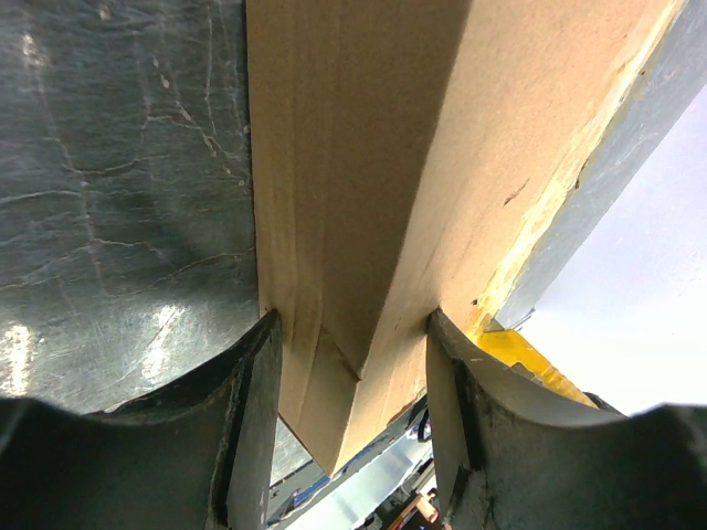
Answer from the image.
### Determine the distance from the surface at (x=568, y=149) to the surface at (x=252, y=314). [millimeters]
Roughly 111mm.

### Determine the distance from the surface at (x=130, y=287) to the surface at (x=318, y=87). [millimeters]
Roughly 69mm.

### Determine the distance from the surface at (x=646, y=101) to the surface at (x=637, y=52). [millimeters]
Roughly 348mm.

### the surface at (x=252, y=314) vs the surface at (x=568, y=149), which is further away
The surface at (x=252, y=314).

### Quick one: depth of the surface at (x=421, y=190)? [millimeters]
Roughly 72mm.

